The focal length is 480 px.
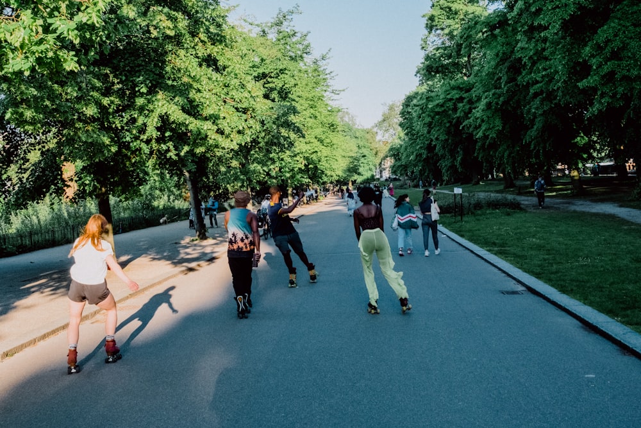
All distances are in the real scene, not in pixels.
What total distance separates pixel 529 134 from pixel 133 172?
19521mm

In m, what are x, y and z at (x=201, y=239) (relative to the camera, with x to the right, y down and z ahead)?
(-4.57, 0.96, 18.56)

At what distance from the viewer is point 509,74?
951 inches

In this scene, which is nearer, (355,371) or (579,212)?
(355,371)

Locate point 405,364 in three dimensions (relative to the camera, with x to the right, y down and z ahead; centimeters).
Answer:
(82, 145, 466)

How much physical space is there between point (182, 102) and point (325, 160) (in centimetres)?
2842

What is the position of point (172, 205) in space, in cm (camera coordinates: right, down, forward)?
(-1042, -63, 3403)

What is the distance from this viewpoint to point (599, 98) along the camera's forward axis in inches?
654

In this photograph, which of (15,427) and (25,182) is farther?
(25,182)

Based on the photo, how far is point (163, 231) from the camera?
24.1 m

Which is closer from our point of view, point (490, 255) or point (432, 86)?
point (490, 255)

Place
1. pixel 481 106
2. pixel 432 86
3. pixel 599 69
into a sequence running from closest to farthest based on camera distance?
pixel 599 69 < pixel 481 106 < pixel 432 86

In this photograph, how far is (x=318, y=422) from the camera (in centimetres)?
358

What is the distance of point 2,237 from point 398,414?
18522 millimetres

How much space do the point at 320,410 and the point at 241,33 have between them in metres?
22.7

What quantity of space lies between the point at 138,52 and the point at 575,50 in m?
14.9

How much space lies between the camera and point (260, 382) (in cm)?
437

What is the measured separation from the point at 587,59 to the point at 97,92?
50.6 feet

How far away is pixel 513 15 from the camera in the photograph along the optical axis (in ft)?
67.8

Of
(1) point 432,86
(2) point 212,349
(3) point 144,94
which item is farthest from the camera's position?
(1) point 432,86

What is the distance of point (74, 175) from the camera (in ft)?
36.1

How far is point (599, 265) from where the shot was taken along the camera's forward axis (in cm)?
891

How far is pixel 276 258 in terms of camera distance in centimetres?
1288
